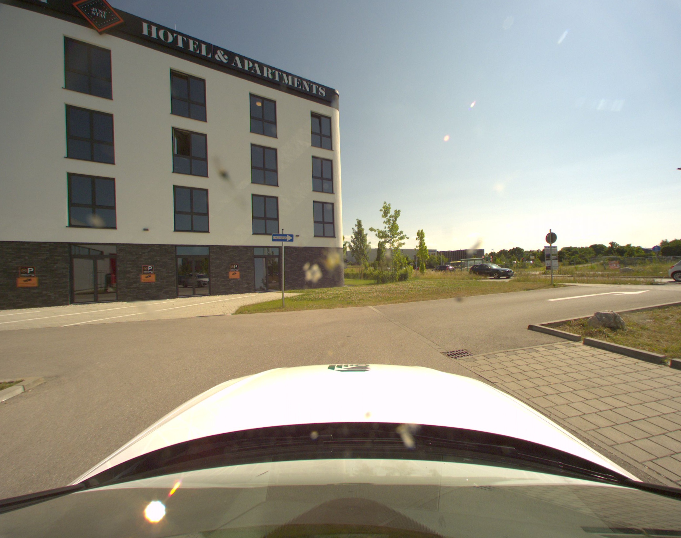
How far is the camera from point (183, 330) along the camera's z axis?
6.25m

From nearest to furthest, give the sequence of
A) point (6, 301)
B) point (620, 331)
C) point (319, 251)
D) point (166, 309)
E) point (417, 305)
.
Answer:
point (620, 331), point (417, 305), point (166, 309), point (6, 301), point (319, 251)

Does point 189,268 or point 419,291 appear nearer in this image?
point 419,291

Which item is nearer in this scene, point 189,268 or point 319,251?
point 189,268

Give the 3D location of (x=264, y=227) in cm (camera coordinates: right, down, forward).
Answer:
(-527, -260, 1659)

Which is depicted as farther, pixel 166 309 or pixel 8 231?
pixel 8 231

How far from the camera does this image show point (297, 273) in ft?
56.4

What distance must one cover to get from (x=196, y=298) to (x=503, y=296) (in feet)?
48.2

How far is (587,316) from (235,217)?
52.4 ft

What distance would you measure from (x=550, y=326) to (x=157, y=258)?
54.2 feet

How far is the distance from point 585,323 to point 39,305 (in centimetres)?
1980

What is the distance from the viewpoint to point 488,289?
12406 millimetres

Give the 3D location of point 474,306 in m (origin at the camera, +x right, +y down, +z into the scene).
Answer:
(4.34, 1.29, 8.56)

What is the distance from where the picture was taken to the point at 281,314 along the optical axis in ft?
27.3

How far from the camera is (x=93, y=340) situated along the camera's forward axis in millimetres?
5537

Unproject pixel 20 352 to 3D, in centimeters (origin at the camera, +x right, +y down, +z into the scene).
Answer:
(-614, 159, 481)

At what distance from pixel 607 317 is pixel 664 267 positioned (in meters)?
16.9

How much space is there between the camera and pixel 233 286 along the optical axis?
15207 millimetres

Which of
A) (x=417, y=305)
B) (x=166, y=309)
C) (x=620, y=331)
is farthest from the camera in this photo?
(x=166, y=309)

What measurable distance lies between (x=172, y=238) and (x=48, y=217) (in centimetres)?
468

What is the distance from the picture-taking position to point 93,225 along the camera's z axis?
12355 mm

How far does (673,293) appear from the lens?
874 cm

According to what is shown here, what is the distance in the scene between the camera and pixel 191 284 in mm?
14462
